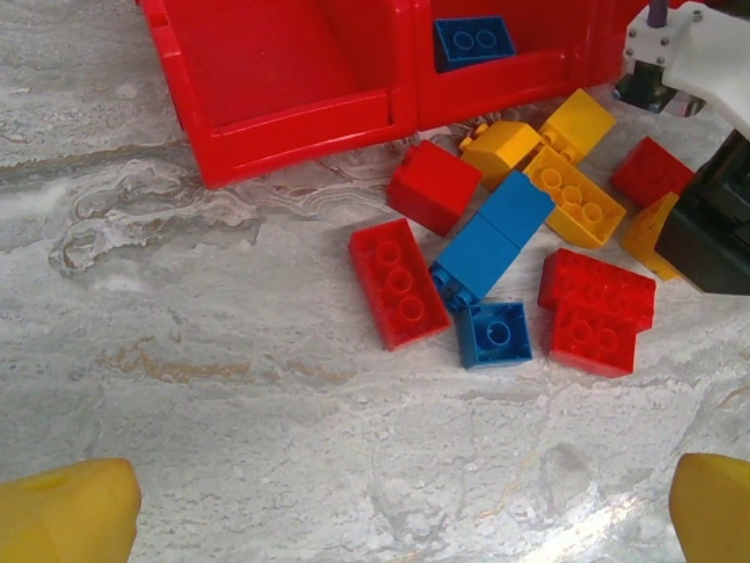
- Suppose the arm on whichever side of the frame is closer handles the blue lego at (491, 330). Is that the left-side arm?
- no
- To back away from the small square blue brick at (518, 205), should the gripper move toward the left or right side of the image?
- left
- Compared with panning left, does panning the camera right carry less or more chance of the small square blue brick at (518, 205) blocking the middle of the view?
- more
